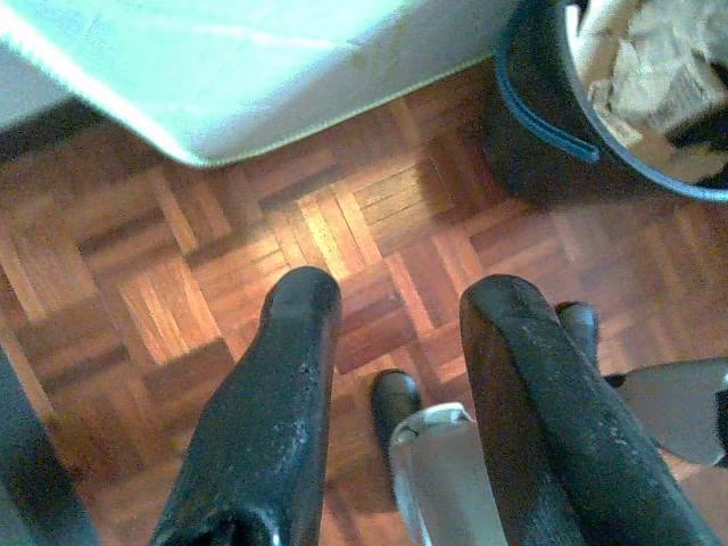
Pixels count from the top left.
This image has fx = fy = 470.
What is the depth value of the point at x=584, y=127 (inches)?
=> Roughly 14.4 inches.
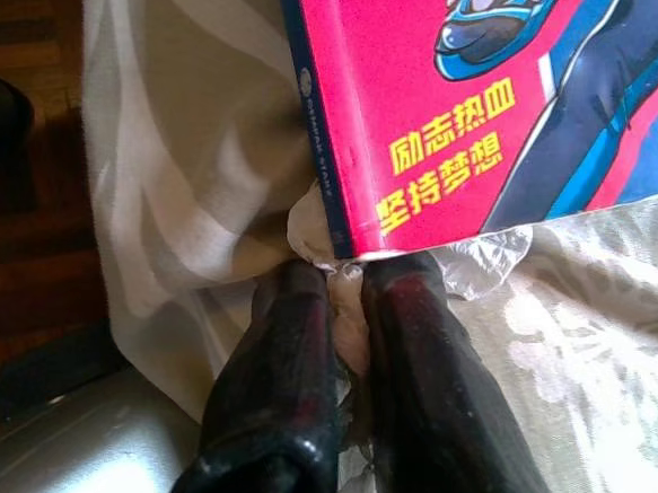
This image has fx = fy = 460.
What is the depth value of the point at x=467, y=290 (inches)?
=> Roughly 4.0 inches.
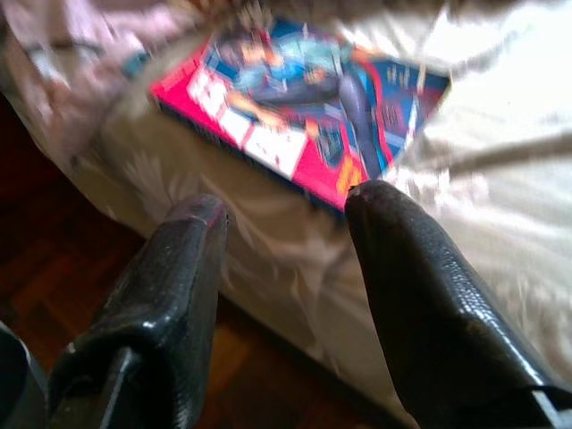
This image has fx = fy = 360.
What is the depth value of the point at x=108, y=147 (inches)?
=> Roughly 12.9 inches.
